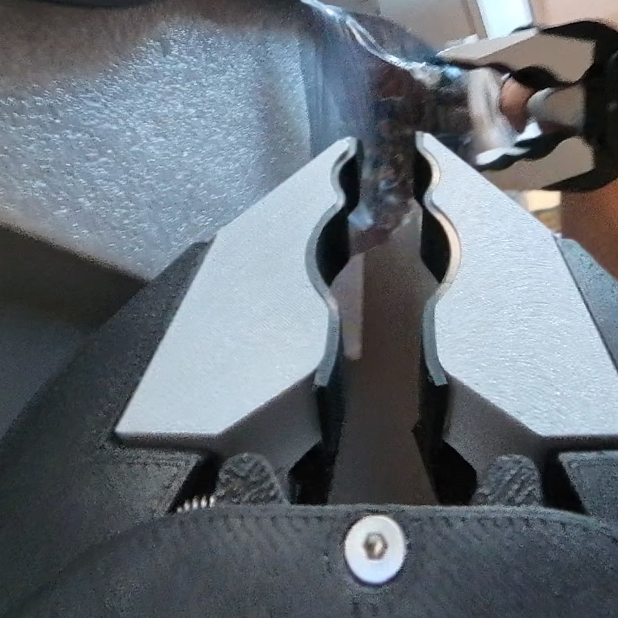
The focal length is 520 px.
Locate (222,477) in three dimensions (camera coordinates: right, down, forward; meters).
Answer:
(-0.009, 0.018, 0.068)

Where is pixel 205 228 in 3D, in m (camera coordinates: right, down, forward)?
(-0.025, -0.021, 0.134)

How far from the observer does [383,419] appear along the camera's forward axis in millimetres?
230

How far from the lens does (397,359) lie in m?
0.250

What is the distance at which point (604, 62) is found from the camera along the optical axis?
0.264 metres

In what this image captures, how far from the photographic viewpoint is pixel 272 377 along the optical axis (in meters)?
0.077

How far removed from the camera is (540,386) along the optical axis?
70mm

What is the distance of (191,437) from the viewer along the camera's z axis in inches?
2.85

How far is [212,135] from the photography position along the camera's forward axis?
13.8 cm

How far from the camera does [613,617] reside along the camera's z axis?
1.94 inches

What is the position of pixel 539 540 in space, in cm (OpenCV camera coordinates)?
(2.3, 2.2, 5.4)

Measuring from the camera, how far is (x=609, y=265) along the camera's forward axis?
36.8cm
